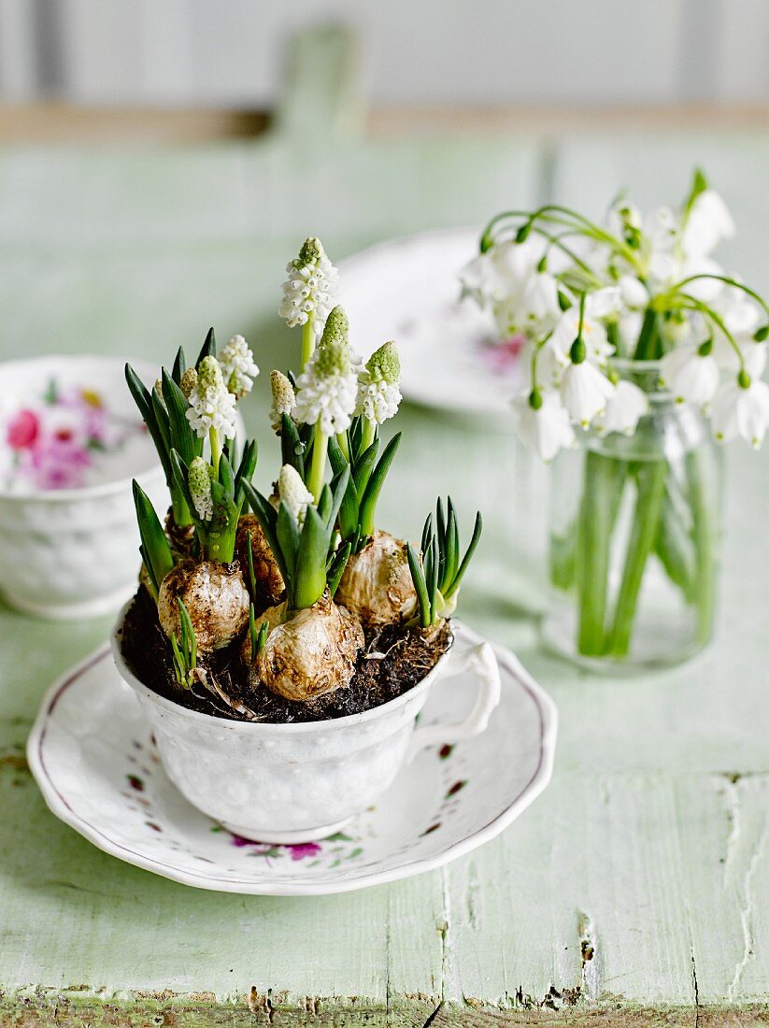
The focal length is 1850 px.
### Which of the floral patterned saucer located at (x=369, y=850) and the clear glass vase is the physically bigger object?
The floral patterned saucer, I'd say.

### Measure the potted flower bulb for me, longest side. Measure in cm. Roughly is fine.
I'd say 16 centimetres.

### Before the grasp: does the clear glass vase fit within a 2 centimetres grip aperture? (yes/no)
No

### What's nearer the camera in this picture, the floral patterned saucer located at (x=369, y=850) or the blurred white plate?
the floral patterned saucer

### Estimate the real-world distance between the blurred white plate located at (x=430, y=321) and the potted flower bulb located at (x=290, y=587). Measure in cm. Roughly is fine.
The distance is about 36 centimetres.

